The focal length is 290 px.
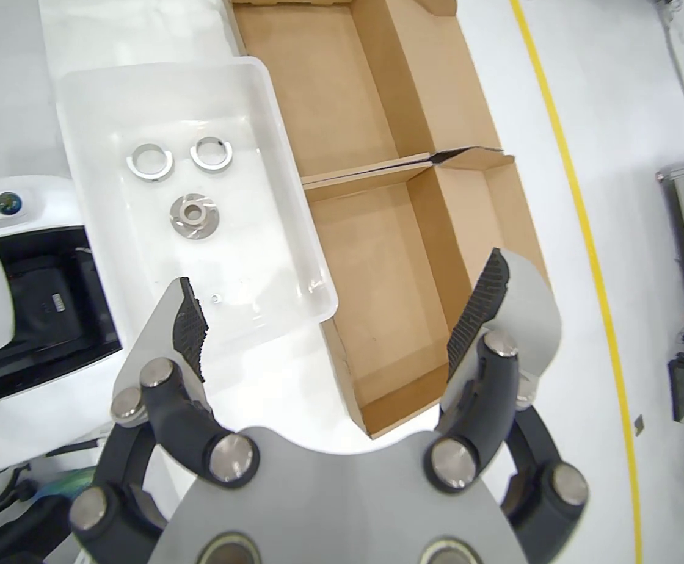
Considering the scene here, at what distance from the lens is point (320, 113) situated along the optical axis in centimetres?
42.1

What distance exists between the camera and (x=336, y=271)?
1.395 ft

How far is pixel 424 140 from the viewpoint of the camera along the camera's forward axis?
42.9cm

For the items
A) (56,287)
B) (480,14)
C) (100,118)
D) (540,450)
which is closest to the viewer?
(540,450)

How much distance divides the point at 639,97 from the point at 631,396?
2.381m

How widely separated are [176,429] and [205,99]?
0.391 m

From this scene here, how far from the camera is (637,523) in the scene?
194.9 centimetres

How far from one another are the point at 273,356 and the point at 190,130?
12.29 inches

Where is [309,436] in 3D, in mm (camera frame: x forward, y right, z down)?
(410, -46, 209)

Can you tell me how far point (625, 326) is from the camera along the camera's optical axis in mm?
1876

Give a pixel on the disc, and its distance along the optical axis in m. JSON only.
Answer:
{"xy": [193, 217], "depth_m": 0.354}

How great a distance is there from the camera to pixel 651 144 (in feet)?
6.837

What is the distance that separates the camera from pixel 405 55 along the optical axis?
407 millimetres

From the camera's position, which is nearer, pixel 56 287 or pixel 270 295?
pixel 270 295

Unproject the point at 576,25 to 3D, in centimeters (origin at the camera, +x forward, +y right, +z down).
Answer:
(182.7, 174.5, -190.1)

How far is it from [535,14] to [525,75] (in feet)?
1.806

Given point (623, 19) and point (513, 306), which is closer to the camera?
point (513, 306)

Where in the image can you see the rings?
(148, 163)

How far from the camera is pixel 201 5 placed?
0.363m
